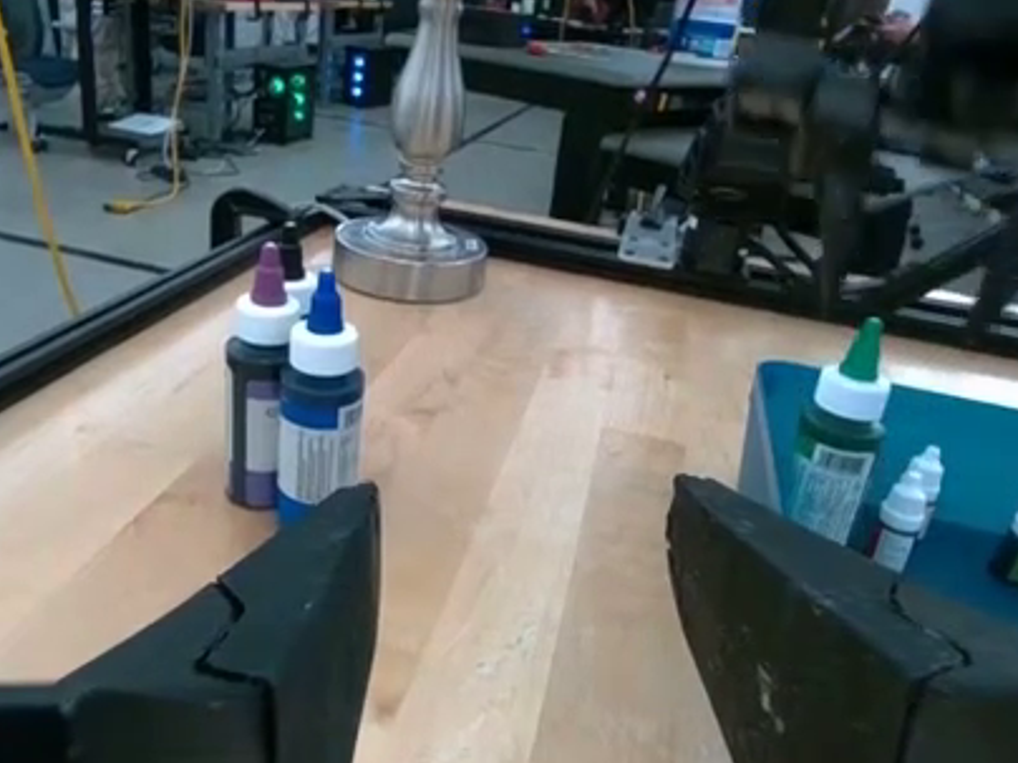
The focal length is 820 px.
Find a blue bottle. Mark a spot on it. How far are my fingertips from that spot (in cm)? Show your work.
Where the fingertips would meet: pixel (518, 500), depth ≈ 11.0 cm
Blue bottle: pixel (321, 386), depth ≈ 32.2 cm
Ahead = object depth − fingertip depth = 32.2 − 11.0 = 21.2 cm
Right of the fingertips ≈ -5.8 cm
Down from the fingertips ≈ -0.8 cm
Total distance = √(ahead² + right² + down²) = √(21.2² + (-5.8)² + (-0.8)²) = 22.0 cm
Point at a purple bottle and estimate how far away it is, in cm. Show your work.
Pixel: (265, 310)
Edges: (242, 504), (273, 244)
Size in the image = √((273 − 242)² + (504 − 244)²) = 262 px
Real size ≈ 11.6 cm
Distance = focal length × real size / size in the image = 820 × 11.6 / 262 = 36.3 cm
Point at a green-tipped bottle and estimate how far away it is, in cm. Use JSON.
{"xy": [842, 421], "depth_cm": 32.6}
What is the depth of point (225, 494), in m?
0.38
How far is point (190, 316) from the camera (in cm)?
54.9
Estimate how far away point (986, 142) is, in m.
0.29
